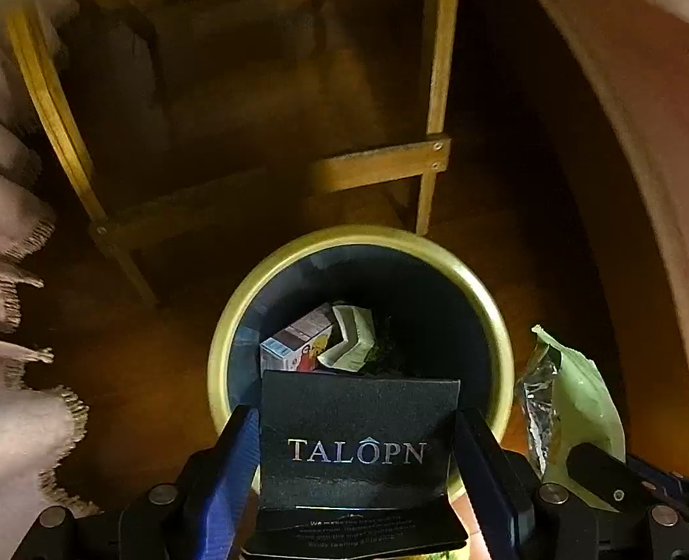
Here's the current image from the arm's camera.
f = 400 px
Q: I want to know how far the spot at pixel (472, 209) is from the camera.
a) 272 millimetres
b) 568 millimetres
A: b) 568 millimetres
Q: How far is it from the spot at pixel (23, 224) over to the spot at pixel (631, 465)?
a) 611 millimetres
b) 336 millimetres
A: a) 611 millimetres
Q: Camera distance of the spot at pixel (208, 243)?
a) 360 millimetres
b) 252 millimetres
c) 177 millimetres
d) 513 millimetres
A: d) 513 millimetres
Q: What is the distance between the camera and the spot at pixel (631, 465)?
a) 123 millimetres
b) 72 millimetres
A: a) 123 millimetres
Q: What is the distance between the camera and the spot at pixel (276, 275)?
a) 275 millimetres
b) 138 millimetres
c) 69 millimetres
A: a) 275 millimetres
